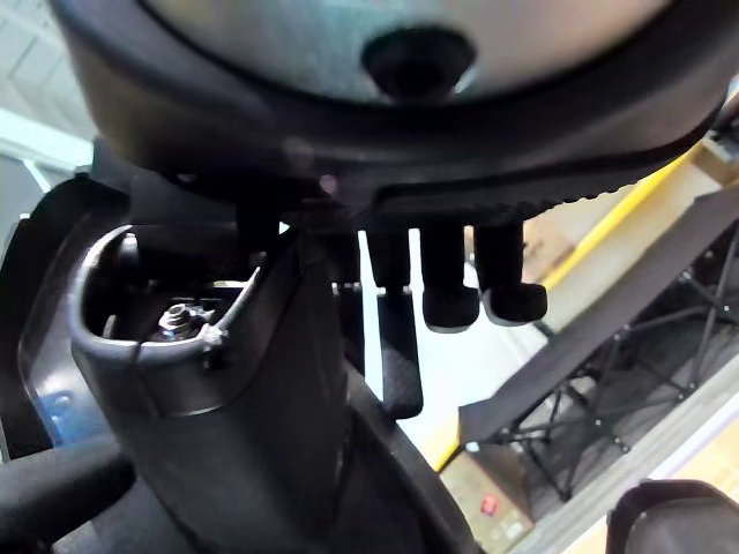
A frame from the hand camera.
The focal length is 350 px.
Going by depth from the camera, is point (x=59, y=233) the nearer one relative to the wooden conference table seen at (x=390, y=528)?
Wooden conference table not found
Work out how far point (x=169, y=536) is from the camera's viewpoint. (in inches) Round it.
3 inches
